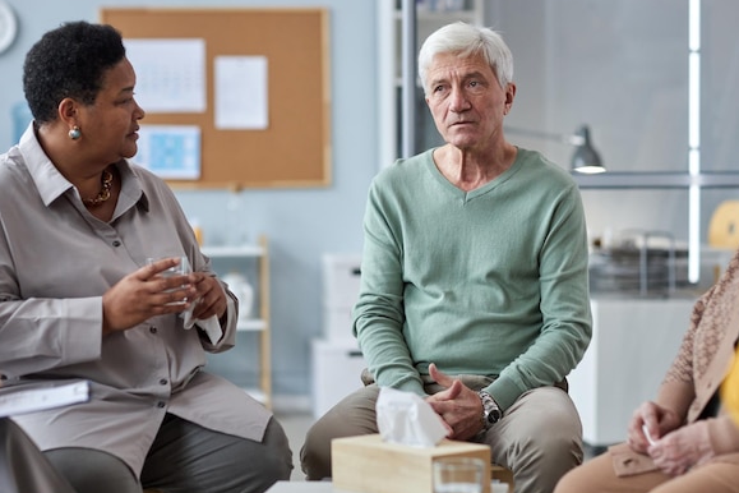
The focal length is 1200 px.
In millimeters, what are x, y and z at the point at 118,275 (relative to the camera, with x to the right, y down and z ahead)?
(-492, 56, 2346)

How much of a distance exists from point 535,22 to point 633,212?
90 cm

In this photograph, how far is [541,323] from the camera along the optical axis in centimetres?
257

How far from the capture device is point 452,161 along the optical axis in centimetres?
268

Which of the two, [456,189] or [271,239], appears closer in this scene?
[456,189]

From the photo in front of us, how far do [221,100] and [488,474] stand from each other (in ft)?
13.3

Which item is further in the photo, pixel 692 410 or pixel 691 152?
pixel 691 152

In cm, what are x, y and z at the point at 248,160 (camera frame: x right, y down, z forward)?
(-58, -42, 578)

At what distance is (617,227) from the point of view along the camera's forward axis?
475cm

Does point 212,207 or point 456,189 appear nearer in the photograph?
point 456,189

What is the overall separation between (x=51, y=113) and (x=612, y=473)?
1.27 meters

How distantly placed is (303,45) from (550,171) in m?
3.32

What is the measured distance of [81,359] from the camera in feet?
7.26

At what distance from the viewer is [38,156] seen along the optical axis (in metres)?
2.34

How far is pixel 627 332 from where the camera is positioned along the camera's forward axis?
4.44 meters

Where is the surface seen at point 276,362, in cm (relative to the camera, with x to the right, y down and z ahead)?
(-46, 57, 587)

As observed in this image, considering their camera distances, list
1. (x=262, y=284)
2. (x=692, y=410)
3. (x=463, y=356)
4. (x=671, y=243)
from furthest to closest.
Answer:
1. (x=262, y=284)
2. (x=671, y=243)
3. (x=463, y=356)
4. (x=692, y=410)

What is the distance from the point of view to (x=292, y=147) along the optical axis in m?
5.79

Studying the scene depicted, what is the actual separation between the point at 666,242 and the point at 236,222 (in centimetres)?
212

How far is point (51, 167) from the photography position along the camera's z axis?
91.4 inches

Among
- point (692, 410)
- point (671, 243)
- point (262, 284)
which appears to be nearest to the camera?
point (692, 410)

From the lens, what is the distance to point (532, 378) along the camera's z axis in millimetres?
2428

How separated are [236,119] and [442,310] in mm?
3383
